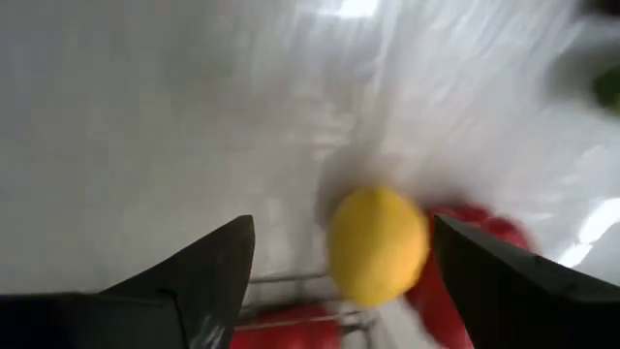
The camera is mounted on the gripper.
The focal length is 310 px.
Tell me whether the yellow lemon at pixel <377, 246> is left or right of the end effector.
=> right
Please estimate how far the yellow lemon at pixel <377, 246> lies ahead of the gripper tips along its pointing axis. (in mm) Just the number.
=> 36
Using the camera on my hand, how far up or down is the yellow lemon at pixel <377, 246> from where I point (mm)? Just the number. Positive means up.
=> -31
